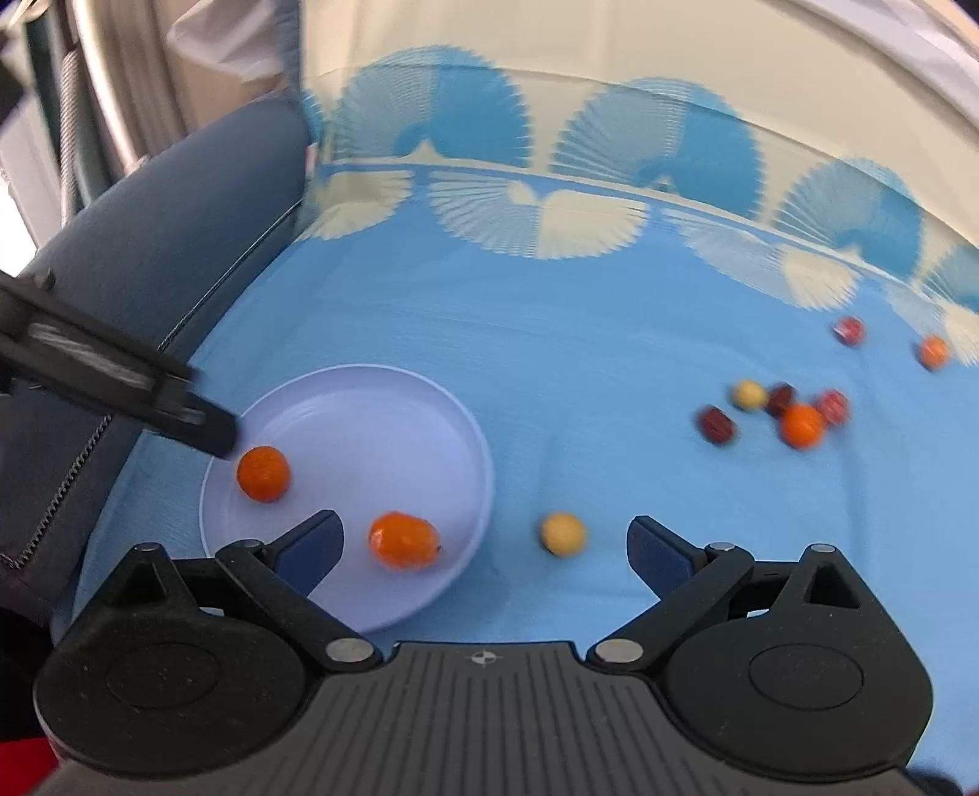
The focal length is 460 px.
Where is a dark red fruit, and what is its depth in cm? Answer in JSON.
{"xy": [849, 330], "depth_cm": 36.7}
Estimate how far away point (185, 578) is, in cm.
7.4
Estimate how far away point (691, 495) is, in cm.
29.1
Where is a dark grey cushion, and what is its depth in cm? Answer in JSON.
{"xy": [152, 245], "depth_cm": 31.8}
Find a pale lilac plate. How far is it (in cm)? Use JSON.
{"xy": [379, 392], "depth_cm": 33.7}
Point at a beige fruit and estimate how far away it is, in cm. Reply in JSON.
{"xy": [563, 534], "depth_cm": 26.3}
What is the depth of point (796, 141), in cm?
40.2
